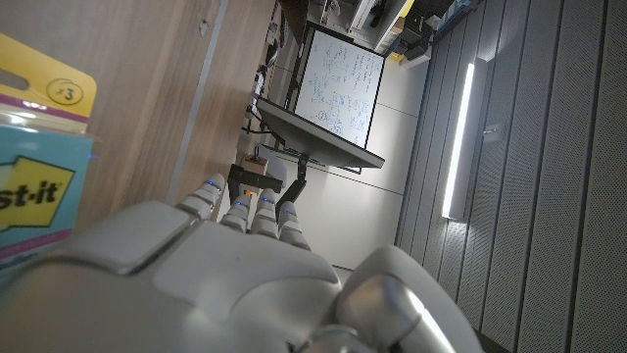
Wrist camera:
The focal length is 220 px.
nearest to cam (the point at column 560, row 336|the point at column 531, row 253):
the point at column 560, row 336
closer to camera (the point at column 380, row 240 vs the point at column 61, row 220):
the point at column 61, row 220
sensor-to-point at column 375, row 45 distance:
2.1 m
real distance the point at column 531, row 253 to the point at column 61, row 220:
1.8 m
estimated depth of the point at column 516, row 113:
1.5 m
